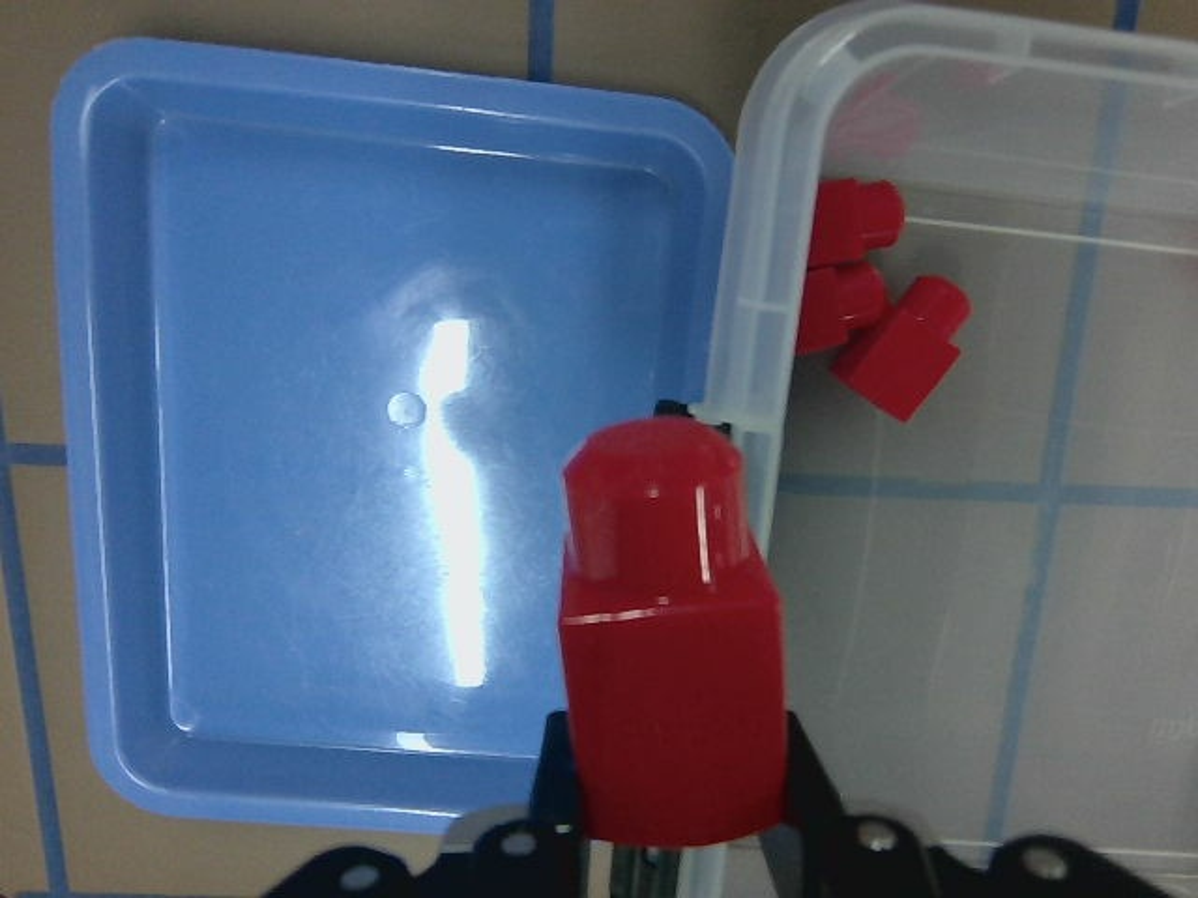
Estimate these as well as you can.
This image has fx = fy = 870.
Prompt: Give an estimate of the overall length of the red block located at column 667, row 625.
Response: 2.4 inches

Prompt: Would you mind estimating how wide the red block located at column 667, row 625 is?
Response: 1.2 inches

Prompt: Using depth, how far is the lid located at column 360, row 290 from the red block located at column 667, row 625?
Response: 11.3 inches

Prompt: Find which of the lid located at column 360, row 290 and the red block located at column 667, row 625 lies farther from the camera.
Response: the lid

